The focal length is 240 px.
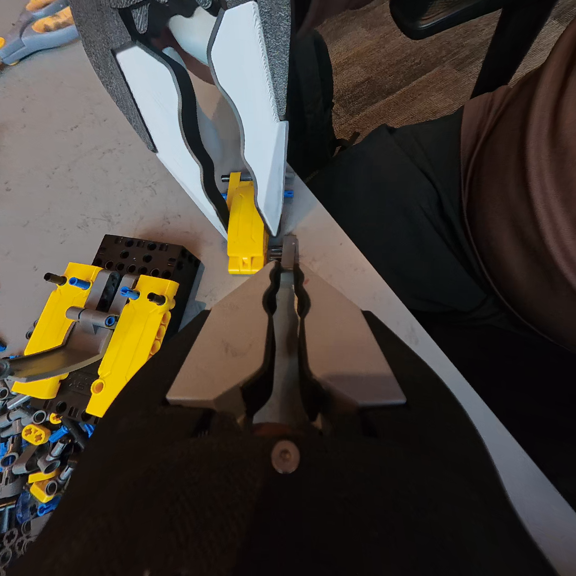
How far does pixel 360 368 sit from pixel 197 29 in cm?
16.4

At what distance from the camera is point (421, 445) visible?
0.055m

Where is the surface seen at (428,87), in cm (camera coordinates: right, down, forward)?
(59.9, -85.4, 103.1)

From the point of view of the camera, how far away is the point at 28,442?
14.4cm

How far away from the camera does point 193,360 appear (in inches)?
2.96

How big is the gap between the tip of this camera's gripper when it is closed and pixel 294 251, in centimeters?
0.9

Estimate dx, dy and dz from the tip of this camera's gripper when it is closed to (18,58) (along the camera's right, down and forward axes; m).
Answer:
(-0.286, -0.229, 0.105)

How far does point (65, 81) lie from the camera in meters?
0.244

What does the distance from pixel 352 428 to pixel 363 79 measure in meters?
1.453

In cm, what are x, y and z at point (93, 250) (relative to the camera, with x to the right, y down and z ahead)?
(-14.8, -2.8, 18.4)

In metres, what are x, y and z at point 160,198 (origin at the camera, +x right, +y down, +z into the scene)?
(-0.100, -0.071, 0.190)

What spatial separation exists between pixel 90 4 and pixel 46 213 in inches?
6.37

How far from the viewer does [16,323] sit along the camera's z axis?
174 millimetres

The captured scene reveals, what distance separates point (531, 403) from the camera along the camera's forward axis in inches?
8.61

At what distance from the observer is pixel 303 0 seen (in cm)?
16.4

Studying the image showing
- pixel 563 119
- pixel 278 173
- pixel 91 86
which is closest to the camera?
pixel 278 173

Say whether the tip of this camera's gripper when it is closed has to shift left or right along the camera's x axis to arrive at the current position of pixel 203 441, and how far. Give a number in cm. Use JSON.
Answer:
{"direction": "left", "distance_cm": 1.8}

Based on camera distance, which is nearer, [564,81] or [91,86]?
[564,81]

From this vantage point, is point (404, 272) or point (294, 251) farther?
point (404, 272)

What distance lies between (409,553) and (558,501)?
143 mm

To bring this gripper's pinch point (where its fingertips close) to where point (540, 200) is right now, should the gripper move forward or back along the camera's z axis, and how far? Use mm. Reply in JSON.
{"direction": "forward", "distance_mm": 24}

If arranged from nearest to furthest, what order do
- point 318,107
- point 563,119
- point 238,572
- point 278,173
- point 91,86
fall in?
point 238,572, point 278,173, point 563,119, point 91,86, point 318,107

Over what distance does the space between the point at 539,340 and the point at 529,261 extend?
9.0 cm

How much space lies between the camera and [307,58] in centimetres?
60.6

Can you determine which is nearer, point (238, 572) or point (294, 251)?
point (238, 572)

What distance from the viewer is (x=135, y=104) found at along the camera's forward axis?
12.0 cm

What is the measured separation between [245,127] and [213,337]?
0.103 metres
